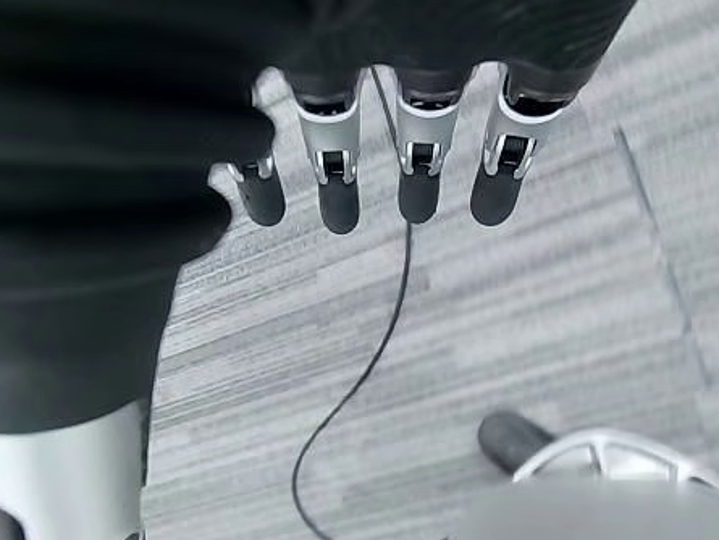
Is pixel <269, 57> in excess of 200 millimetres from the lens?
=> No
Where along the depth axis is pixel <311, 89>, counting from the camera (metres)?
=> I'd estimate 0.125 metres.
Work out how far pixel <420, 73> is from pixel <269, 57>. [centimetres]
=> Around 5.0 centimetres.
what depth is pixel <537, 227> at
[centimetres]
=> Estimated at 61.8 centimetres.
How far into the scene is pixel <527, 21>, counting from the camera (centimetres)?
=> Close to 8.5 centimetres.
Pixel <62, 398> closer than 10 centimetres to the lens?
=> Yes
